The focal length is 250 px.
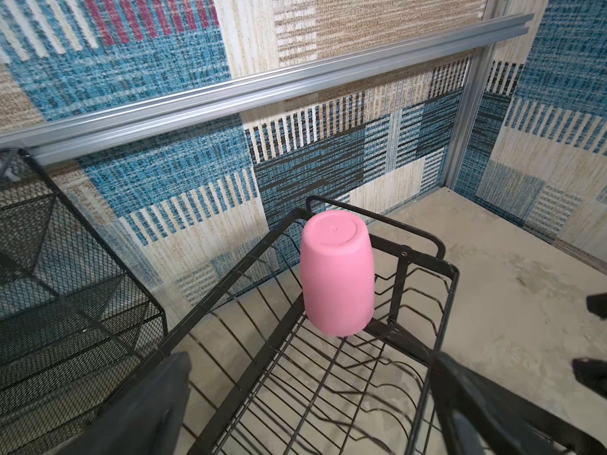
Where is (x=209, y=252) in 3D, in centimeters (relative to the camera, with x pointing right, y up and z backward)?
(-17.7, -4.4, -48.5)

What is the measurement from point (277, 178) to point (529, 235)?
1.940 ft

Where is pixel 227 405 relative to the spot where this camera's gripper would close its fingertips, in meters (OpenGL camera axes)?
(-0.108, -0.181, -0.263)

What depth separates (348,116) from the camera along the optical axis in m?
0.487

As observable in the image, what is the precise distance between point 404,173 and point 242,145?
0.446m

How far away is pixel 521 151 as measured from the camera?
1.898 feet

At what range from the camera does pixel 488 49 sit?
544 mm

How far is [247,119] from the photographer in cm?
39.2

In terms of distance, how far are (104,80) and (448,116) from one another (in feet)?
2.286

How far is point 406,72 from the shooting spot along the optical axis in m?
0.501

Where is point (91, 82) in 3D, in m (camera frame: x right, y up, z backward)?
(-0.230, 0.148, -0.280)

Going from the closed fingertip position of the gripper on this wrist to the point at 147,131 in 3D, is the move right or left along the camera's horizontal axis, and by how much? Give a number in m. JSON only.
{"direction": "left", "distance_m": 0.168}

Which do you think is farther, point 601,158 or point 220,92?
point 601,158

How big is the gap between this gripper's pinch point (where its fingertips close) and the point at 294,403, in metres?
0.363

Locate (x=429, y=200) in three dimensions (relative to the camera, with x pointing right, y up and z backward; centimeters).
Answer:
(35.4, 7.2, -70.4)

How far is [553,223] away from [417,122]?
1.275ft

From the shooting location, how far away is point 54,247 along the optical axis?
351mm

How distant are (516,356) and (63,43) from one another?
2.318 ft

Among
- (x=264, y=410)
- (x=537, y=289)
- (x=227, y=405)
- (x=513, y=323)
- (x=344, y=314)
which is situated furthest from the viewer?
(x=537, y=289)

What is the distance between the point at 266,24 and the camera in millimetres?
334

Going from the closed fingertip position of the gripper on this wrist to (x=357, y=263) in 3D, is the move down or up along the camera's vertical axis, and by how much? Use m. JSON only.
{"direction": "up", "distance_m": 0.020}

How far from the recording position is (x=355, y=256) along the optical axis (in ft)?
0.688

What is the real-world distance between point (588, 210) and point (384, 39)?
0.538 metres

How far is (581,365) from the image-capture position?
0.578ft

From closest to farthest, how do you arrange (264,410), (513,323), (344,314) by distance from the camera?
1. (344,314)
2. (264,410)
3. (513,323)

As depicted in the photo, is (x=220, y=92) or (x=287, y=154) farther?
(x=287, y=154)

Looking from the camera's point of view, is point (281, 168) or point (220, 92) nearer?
point (220, 92)
